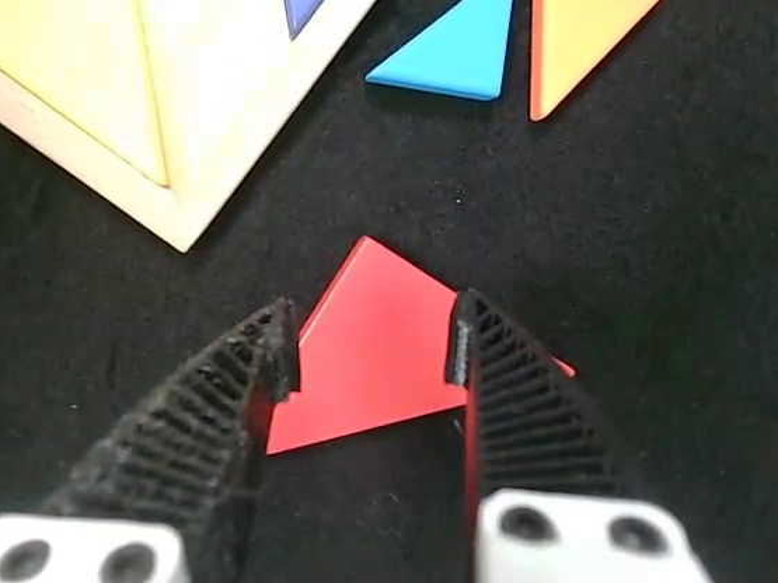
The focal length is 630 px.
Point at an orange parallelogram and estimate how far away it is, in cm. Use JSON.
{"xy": [602, 2], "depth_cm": 16.4}
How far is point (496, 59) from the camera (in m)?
0.162
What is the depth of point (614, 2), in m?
0.164
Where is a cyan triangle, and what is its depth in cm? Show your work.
Location: (457, 44)
Edge pixels: (439, 18), (498, 94)
Apparent size = √((498 − 439)² + (94 − 18)²) = 96 px
Real size ≈ 2.4 cm
Distance from the camera = focal length × real size ÷ apparent size = 630 × 2.4 ÷ 96 = 15.8 cm
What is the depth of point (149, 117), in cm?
15.9
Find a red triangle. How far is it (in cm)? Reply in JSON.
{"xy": [377, 346], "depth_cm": 16.5}
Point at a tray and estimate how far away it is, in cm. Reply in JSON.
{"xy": [209, 178], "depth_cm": 16.2}
